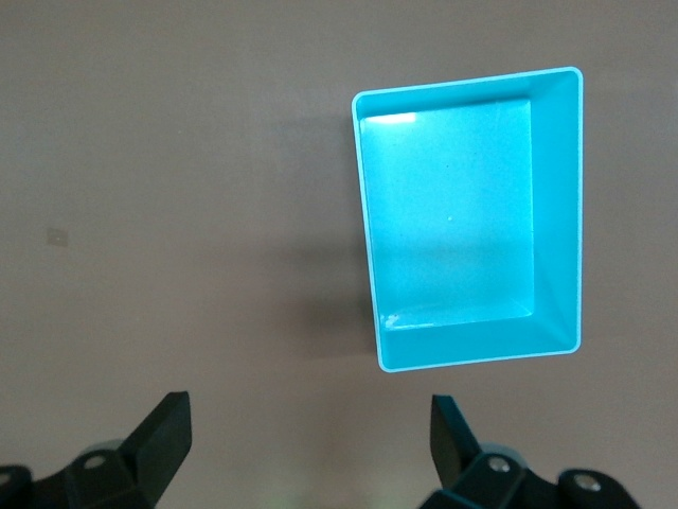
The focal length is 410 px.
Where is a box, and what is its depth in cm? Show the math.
Pixel: (556, 212)
Edge pixels: (465, 80), (495, 360)
Size in the image = √((495 - 465)² + (360 - 80)²) = 282 px
Real size ≈ 32.0 cm
Distance from the camera = focal length × real size / size in the image = 410 × 32.0 / 282 = 46.5 cm
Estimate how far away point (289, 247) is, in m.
0.56
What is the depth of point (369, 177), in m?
0.54
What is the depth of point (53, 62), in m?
0.51
